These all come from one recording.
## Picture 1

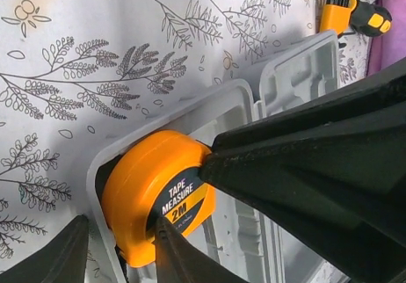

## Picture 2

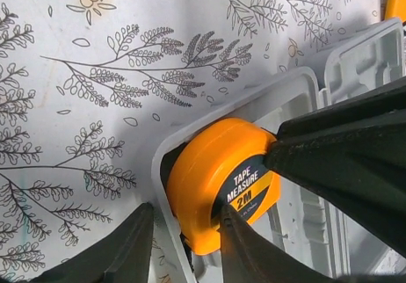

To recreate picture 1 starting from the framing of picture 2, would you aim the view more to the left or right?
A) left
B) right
B
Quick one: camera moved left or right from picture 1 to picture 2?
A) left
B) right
A
